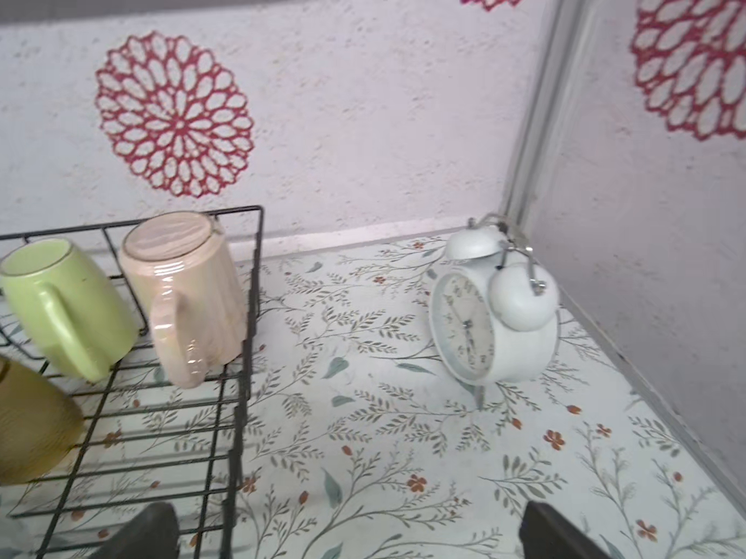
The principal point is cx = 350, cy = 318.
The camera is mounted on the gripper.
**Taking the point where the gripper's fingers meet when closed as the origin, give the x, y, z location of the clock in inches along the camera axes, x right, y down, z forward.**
(4.2, -2.6, 7.0)

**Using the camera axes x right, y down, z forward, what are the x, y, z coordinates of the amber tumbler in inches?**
(-9.5, 2.7, 10.1)

